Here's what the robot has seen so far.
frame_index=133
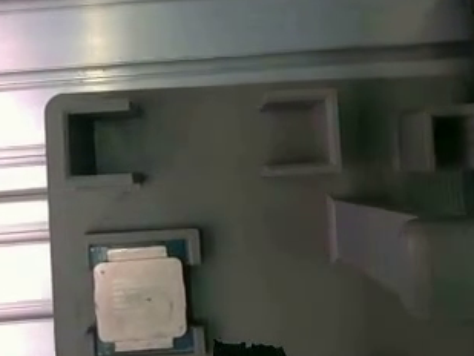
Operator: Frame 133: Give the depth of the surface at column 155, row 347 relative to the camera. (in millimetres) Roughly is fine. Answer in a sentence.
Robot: I'd estimate 295 millimetres.
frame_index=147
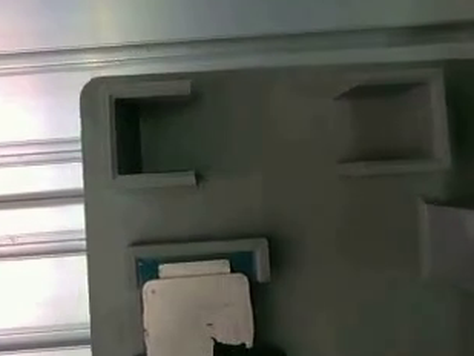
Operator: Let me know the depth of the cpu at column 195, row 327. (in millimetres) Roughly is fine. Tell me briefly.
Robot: Estimated at 244 millimetres.
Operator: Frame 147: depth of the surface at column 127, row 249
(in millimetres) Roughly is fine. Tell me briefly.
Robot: Roughly 245 millimetres from the viewpoint.
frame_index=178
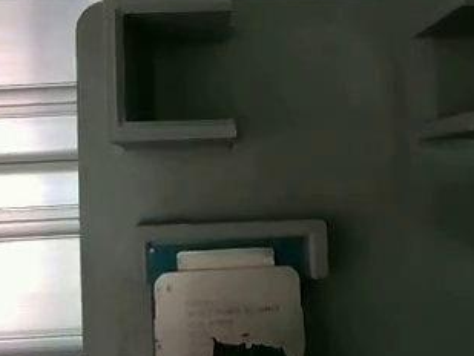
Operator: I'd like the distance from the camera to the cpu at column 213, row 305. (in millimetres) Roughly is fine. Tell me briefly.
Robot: About 179 millimetres from the camera.
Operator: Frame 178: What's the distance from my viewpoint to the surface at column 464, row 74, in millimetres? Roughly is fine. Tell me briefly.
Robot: 196 millimetres or so.
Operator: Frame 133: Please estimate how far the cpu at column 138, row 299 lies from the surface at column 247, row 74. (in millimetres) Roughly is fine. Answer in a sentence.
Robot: They're about 126 millimetres apart.
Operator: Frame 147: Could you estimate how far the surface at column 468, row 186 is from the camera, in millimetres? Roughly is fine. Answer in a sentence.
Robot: That's 264 millimetres.
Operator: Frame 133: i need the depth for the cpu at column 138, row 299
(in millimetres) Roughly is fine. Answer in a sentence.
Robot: The depth is 293 millimetres.
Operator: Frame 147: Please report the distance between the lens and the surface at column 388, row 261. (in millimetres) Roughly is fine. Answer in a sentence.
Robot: It's roughly 263 millimetres from the lens.
